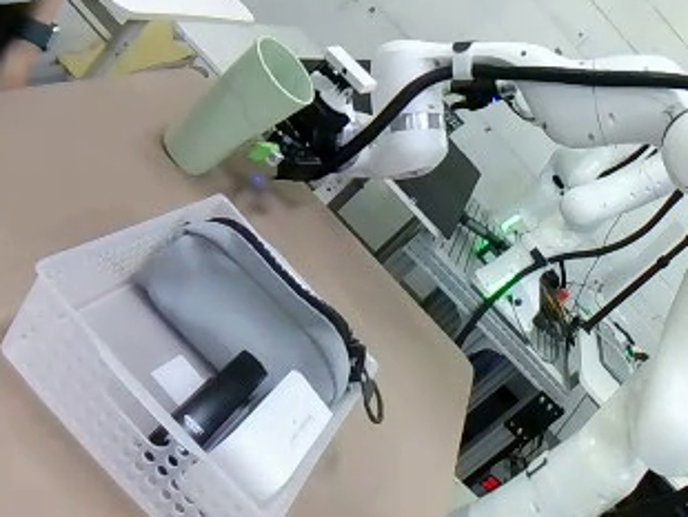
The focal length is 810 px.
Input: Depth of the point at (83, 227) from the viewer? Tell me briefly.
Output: I'd say 66.3 cm.
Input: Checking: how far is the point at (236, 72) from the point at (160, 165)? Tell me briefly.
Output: Around 12.7 cm, point to point.
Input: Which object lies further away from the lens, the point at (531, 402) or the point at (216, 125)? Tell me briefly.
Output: Probably the point at (531, 402).
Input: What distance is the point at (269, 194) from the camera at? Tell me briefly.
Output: Close to 102.2 cm.
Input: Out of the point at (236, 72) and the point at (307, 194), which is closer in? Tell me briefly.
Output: The point at (236, 72) is closer.
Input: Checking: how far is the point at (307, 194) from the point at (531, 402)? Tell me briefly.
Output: Roughly 116.5 cm in a straight line.
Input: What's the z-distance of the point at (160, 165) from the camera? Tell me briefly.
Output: 85.2 cm or so.
